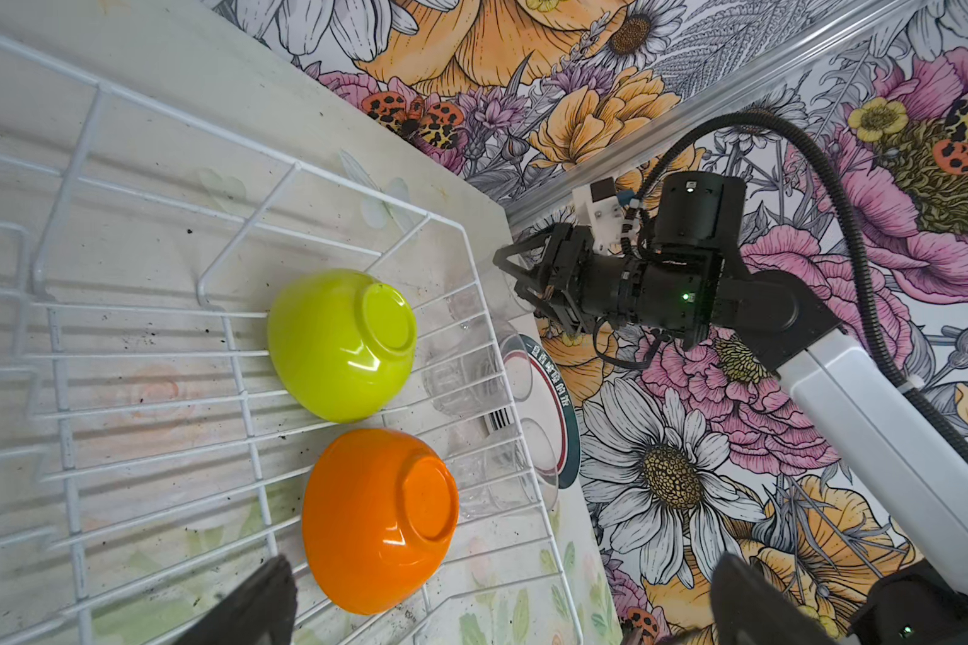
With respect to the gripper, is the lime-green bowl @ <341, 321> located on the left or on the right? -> Left
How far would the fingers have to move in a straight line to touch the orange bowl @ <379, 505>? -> 0.187 meters
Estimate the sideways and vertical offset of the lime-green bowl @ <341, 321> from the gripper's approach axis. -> Left: 0.104 meters; down: 0.026 meters
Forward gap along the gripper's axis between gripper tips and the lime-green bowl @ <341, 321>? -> 0.194 meters
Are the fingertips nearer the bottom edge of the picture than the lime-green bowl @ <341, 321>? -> Yes
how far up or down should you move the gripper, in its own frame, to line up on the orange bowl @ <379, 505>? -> Down: 0.113 meters
